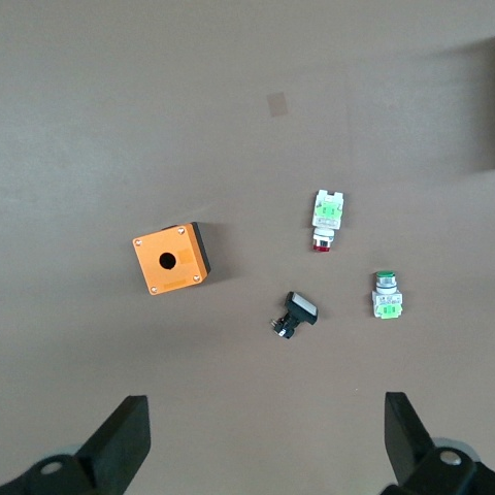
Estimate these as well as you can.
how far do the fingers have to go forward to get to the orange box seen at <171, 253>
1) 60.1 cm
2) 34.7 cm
2)
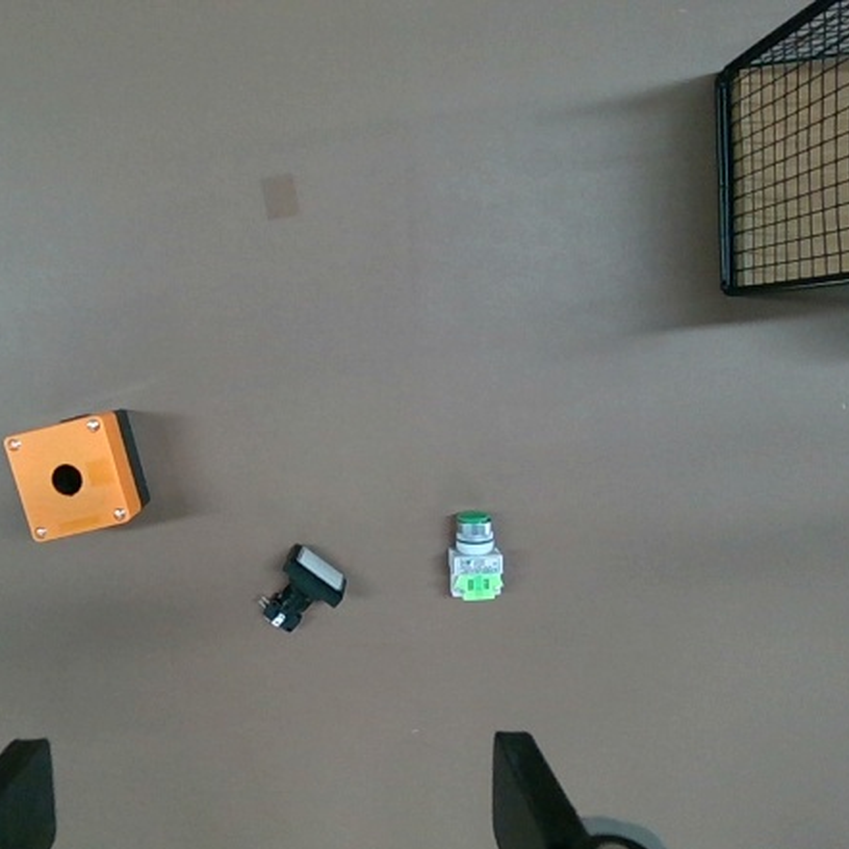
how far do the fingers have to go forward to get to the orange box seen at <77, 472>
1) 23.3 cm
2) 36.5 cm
2)
